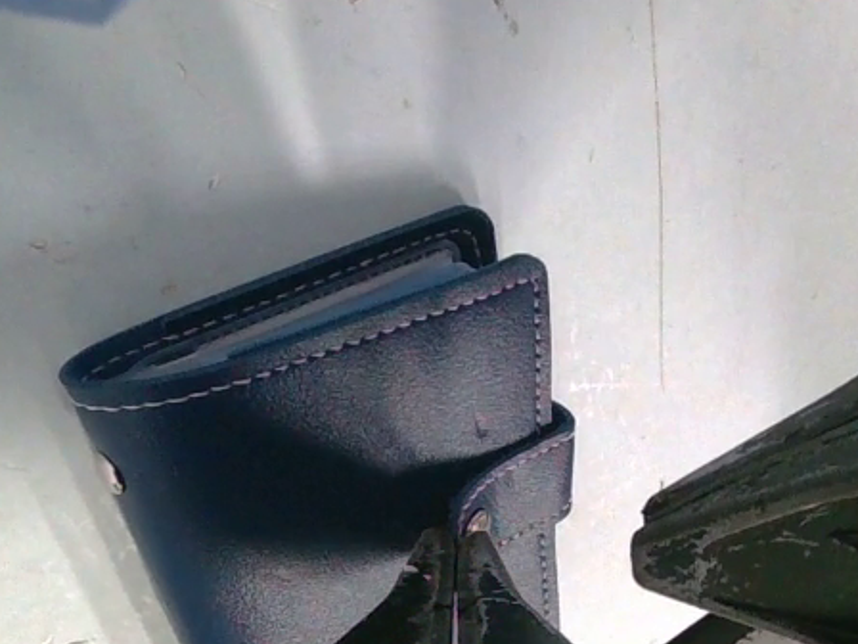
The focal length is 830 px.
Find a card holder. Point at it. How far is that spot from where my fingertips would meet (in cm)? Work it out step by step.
Where the fingertips would meet: pixel (458, 553), depth ≈ 14.9 cm
Card holder: pixel (351, 432), depth ≈ 13.2 cm
Ahead = object depth − fingertip depth = 13.2 − 14.9 = -1.7 cm
Right of the fingertips ≈ -1.7 cm
Down from the fingertips ≈ -2.2 cm
Total distance = √(ahead² + right² + down²) = √((-1.7)² + (-1.7)² + (-2.2)²) = 3.3 cm
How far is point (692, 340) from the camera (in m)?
0.192
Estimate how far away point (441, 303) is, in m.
0.132
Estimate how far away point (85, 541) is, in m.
0.134
